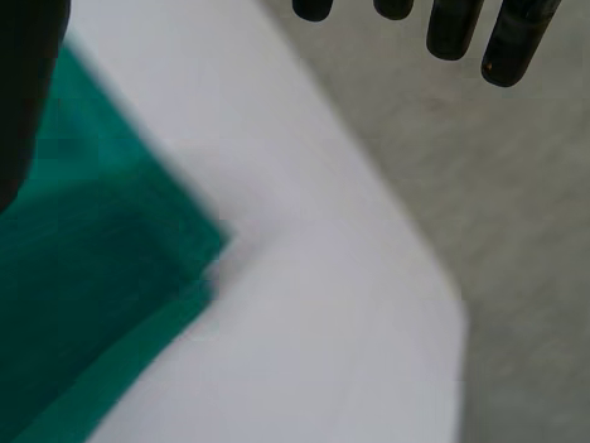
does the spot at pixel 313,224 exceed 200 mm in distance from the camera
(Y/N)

Y.

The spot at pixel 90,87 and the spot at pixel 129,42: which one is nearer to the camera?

spot at pixel 90,87

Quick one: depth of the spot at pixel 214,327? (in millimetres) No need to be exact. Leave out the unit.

290

